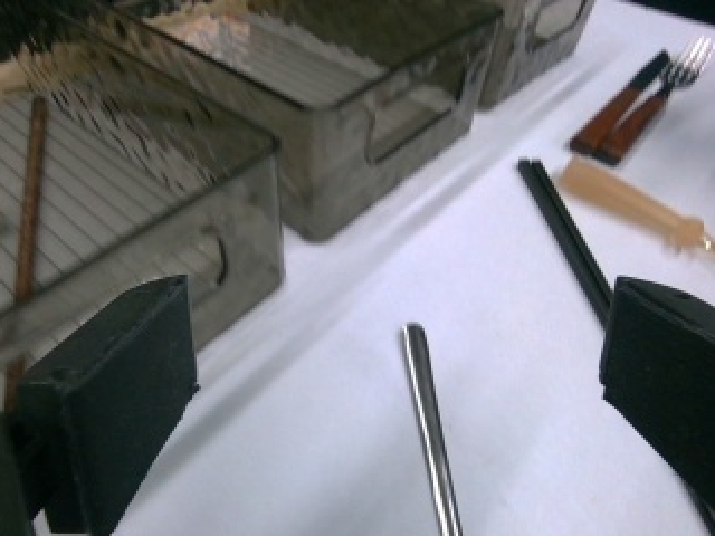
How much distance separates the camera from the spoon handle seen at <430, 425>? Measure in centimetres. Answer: Around 18.9 centimetres.
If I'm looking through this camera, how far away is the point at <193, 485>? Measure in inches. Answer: Estimated at 6.7 inches.
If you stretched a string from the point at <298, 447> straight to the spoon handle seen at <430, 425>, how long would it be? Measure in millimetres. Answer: Approximately 51 millimetres.
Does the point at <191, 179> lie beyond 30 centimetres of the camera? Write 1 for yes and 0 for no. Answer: 0
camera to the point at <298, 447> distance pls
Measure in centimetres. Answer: 18.1 centimetres or so.
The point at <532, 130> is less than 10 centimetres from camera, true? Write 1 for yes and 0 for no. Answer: 0
